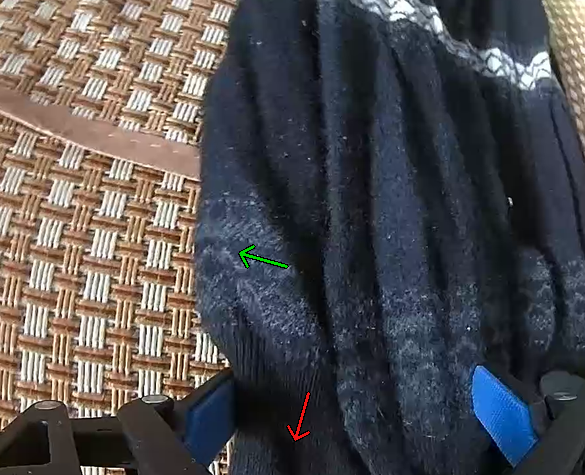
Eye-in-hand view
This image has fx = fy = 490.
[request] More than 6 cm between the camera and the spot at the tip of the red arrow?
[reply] yes
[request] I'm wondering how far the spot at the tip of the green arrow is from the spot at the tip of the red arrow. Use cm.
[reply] 6 cm
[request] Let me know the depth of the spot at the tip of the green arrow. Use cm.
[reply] 16 cm
